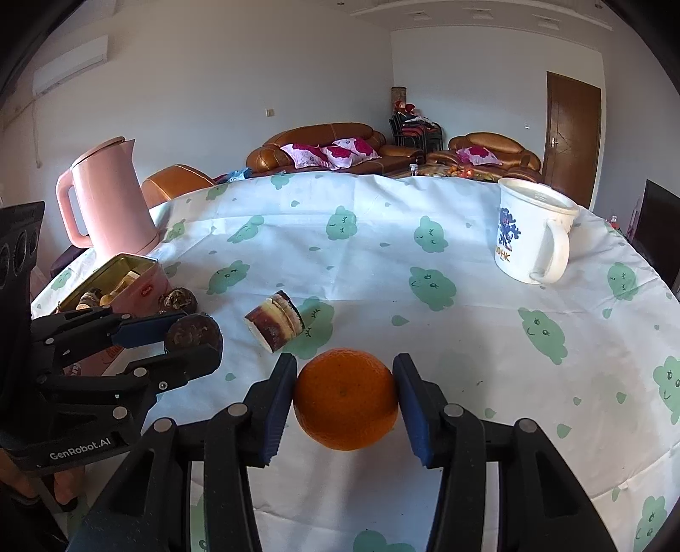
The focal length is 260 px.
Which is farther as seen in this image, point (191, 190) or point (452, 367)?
point (191, 190)

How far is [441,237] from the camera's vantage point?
32.2 cm

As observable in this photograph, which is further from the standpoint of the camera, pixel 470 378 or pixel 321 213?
pixel 321 213

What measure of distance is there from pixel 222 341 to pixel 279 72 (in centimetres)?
327.9

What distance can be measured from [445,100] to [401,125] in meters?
0.90

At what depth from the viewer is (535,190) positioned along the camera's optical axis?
0.718 feet

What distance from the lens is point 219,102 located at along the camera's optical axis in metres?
1.88

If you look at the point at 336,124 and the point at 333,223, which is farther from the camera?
the point at 336,124

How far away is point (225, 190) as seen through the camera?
1.365 ft

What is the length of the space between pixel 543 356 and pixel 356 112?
402.4cm

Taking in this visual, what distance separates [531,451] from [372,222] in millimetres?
333

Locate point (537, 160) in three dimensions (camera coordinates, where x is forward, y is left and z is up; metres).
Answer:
(2.413, -2.584, 1.761)

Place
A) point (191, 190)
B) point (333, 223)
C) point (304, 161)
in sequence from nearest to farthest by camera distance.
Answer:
point (333, 223) → point (191, 190) → point (304, 161)

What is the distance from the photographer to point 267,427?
7.1 cm

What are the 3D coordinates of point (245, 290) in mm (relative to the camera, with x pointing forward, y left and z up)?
(257, 101, 2)

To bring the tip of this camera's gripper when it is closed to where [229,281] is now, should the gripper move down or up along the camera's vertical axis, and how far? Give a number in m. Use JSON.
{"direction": "up", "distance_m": 0.048}

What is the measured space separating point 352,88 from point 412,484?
4.13 m

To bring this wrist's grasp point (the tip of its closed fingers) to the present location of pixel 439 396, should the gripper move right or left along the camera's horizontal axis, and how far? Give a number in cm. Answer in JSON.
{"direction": "right", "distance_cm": 3.4}

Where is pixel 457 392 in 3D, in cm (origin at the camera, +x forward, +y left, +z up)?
(15.0, -7.5, -6.5)

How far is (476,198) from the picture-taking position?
318 mm

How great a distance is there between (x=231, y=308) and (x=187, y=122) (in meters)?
2.61

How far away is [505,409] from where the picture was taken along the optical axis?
133 mm

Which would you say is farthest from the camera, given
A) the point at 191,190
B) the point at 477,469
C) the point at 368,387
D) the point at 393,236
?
the point at 191,190

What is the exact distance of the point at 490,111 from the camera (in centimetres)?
271.1

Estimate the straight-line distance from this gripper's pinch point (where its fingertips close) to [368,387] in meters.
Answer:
0.03

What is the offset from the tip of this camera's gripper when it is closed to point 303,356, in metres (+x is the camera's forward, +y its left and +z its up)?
(0.057, 0.030, -0.011)

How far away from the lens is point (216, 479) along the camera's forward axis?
0.150 ft
